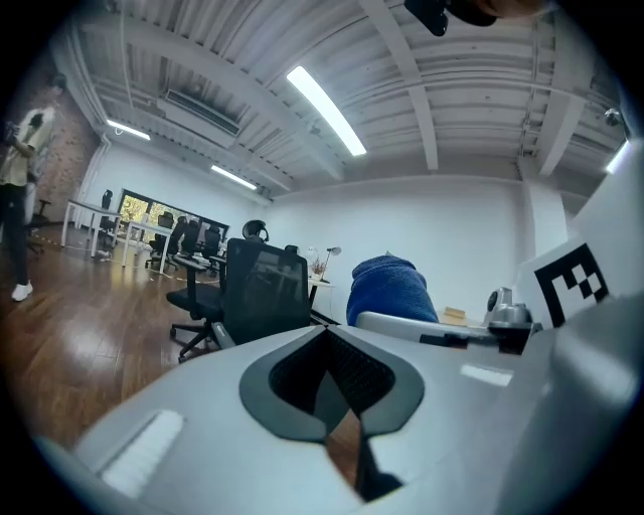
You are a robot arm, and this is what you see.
Compare the depth of the chair at x=264, y=293 and point x=295, y=299; which is closer to the camera?
The chair at x=264, y=293.
Next: point x=379, y=247 or the cloth at x=389, y=293, which is closer to the camera?
The cloth at x=389, y=293.
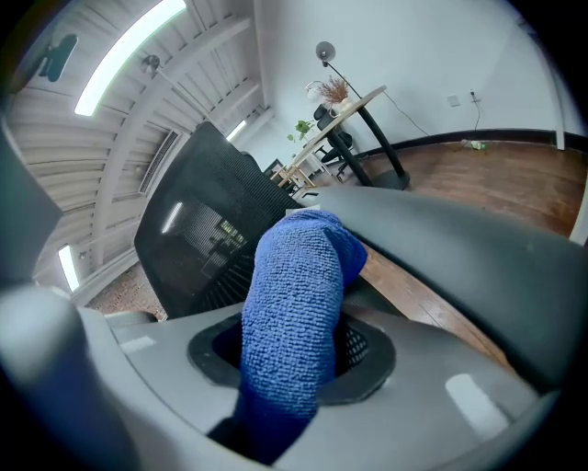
Compare the depth of the cloth at x=294, y=312 and point x=333, y=140; which is closer to the camera?
The cloth at x=294, y=312.
Next: point x=183, y=281 or point x=245, y=117, which is closer to the camera?
Point x=183, y=281.
